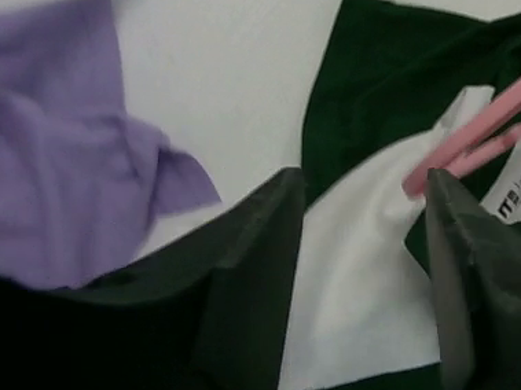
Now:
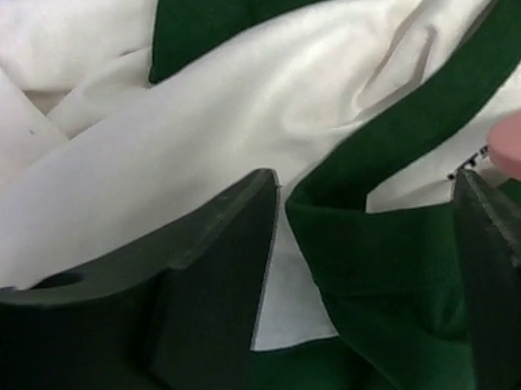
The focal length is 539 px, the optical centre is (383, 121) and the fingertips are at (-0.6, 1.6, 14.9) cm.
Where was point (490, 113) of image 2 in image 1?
[507, 175]
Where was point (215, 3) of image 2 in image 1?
[331, 167]
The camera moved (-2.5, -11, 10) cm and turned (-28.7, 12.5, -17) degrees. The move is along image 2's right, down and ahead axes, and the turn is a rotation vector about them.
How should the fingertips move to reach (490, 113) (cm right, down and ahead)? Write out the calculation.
Match in image 1: (507, 175)
Lens distortion: small
Corrected for the turn = (507, 175) rotated by (28.7, -12.5, 17) degrees = (411, -83)
Shift in y = -83 − 113 = -196 px
Pixels from centre = -83 − 121 = -204 px
Depth = (focal length × move down − pixels from centre × move ahead) / shift = (539 × (-11) − (-204) × 10) / (-196) = (-5929 − (-2040)) / (-196) = -3889 / (-196) = 19.8 cm
Right of the camera = (x − centre x) × depth / focal length = (490 − 383) × 19.8 / 539 = 3.9 cm
Down from the camera = (y − centre y) × depth / focal length = (113 − 121) × 19.8 / 539 = -0.3 cm
From the fingertips = (right, down, depth) − fingertips = (3.9, -0.3, 19.8) − (-0.6, 1.6, 14.9) = (4.5, -1.9, 4.9) cm
If I closed now, would that point be between the fingertips? no
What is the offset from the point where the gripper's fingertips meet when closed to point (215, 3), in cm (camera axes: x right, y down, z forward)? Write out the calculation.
Match in image 1: (331, 167)
Lens distortion: small
Corrected for the turn = (331, 167) rotated by (28.7, -12.5, 17) degrees = (227, -160)
Shift in y = -160 − 3 = -163 px
Pixels from centre = -160 − 121 = -281 px
Depth = (focal length × move down − pixels from centre × move ahead) / shift = (539 × (-11) − (-281) × 10) / (-163) = (-5929 − (-2810)) / (-163) = -3119 / (-163) = 19.1 cm
Right of the camera = (x − centre x) × depth / focal length = (215 − 383) × 19.1 / 539 = -6.0 cm
Down from the camera = (y − centre y) × depth / focal length = (3 − 121) × 19.1 / 539 = -4.2 cm
From the fingertips = (right, down, depth) − fingertips = (-6.0, -4.2, 19.1) − (-0.6, 1.6, 14.9) = (-5.4, -5.8, 4.2) cm
If I closed now, would that point be between the fingertips? no
